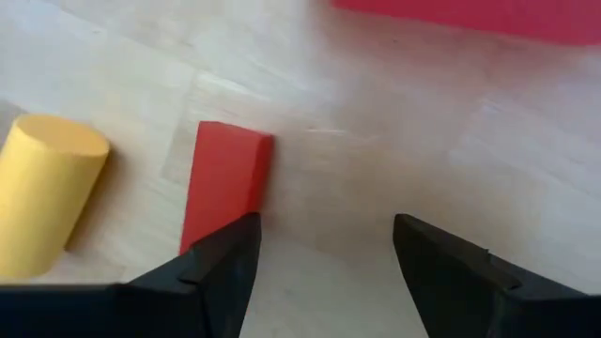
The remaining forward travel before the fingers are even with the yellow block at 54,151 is 0.007 m.
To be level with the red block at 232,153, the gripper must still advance 0.012 m.
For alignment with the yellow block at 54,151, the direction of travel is left.
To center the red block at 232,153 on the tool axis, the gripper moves 0.036 m to the left and 0.022 m up.
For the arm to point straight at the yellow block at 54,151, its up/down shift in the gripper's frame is 0.024 m up.
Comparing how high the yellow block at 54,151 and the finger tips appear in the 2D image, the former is higher.
